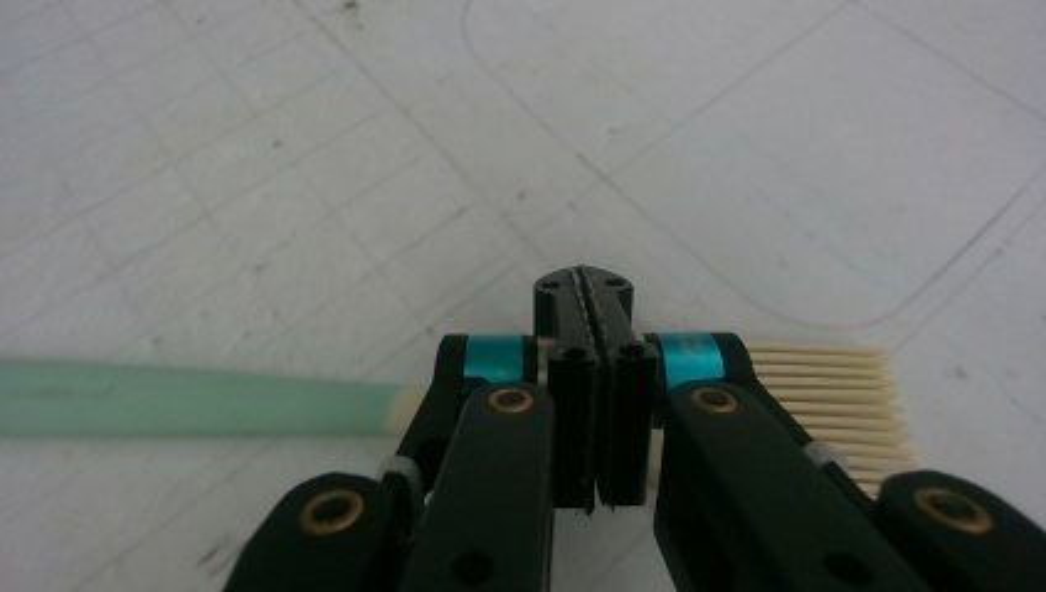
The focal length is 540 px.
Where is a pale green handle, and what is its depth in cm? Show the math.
Location: (62, 398)
Endpoints: (209, 373), (209, 435)
Apparent size = 435 - 373 = 62 px
True size ≈ 1.3 cm
Depth = focal length * true size / apparent size = 540 * 1.3 / 62 = 11.3 cm
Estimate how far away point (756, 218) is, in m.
0.13
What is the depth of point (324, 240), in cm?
12.5
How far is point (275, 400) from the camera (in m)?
0.11
